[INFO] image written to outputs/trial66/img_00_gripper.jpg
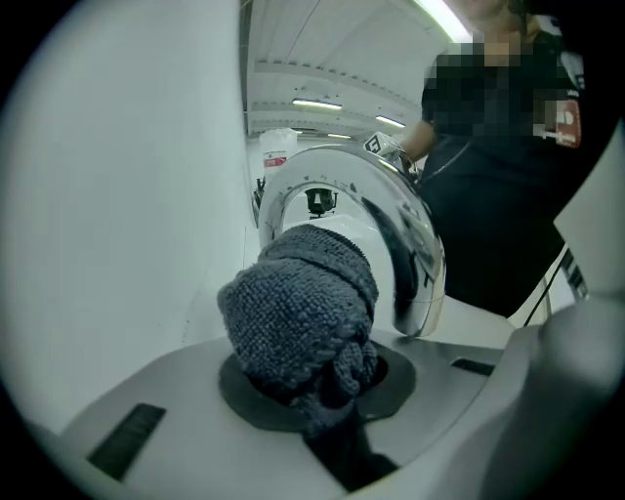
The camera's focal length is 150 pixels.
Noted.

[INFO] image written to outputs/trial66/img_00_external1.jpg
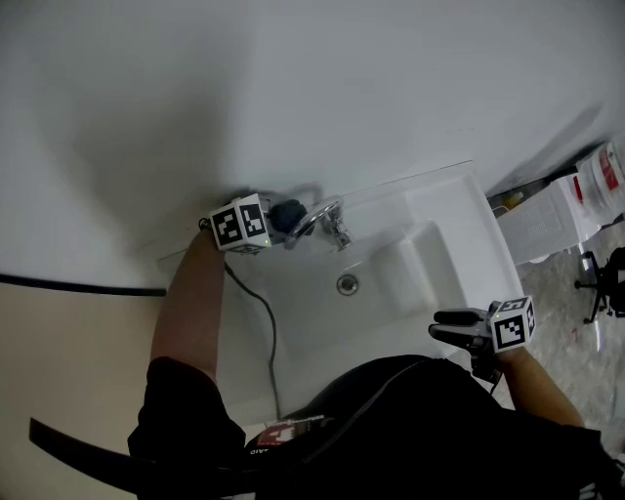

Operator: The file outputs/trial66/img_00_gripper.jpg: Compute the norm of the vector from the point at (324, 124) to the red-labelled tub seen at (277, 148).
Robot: Roughly 469.4 centimeters
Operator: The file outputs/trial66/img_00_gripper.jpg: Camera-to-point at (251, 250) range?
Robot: Roughly 47.4 centimeters
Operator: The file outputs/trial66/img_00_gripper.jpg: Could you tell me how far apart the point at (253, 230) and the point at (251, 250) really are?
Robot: Roughly 20.6 centimeters
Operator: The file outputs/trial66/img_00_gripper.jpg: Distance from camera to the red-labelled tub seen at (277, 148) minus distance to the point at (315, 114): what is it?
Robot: Roughly -254.2 centimeters
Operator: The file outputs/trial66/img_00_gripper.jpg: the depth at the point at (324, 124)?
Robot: Roughly 397.1 centimeters
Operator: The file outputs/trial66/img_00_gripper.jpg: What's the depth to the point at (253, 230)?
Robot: Roughly 64.5 centimeters
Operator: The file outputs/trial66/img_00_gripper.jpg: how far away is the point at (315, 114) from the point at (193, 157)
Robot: Roughly 509.8 centimeters
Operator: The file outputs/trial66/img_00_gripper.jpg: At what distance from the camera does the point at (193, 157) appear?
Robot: Roughly 12.2 centimeters
